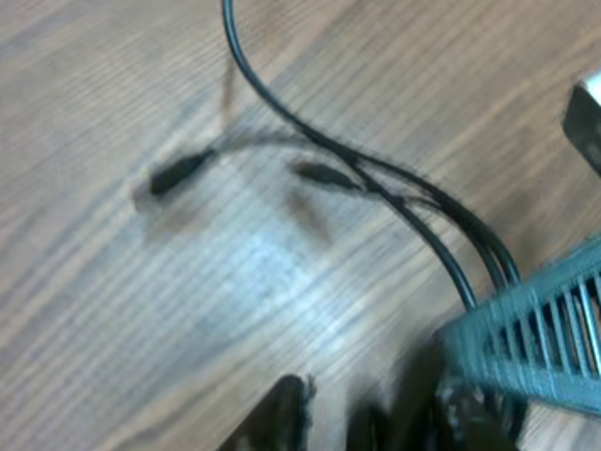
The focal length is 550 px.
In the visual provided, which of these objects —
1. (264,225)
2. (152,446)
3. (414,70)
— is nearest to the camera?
(152,446)

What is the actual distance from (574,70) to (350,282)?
22.0 cm

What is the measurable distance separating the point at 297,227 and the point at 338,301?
0.160 ft

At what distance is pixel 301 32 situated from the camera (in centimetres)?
35.1

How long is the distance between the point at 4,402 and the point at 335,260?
18.0 cm

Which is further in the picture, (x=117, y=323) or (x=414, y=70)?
(x=414, y=70)

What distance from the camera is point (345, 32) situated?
35.3 centimetres

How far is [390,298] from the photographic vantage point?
0.317 metres

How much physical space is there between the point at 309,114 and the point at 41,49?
0.158m

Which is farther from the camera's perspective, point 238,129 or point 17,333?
point 238,129

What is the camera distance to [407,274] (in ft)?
1.051

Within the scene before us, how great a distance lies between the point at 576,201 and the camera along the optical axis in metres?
0.338

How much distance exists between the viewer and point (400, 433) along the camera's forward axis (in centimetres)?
29.8

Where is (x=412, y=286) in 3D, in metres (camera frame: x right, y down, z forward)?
(0.067, 0.036, 0.319)

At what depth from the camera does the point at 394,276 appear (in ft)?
1.049

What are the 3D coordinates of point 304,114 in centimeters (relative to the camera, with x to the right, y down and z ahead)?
(0.4, -6.8, 33.9)

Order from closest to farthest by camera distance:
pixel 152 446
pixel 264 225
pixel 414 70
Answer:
pixel 152 446
pixel 264 225
pixel 414 70

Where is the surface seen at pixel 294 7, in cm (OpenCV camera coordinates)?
(-0.3, -14.1, 35.5)

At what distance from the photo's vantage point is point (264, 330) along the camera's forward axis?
1.012ft

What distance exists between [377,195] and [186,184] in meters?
0.111

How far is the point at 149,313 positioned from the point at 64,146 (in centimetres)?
10.5

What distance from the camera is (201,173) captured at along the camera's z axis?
1.070 feet

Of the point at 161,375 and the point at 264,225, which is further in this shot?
the point at 264,225
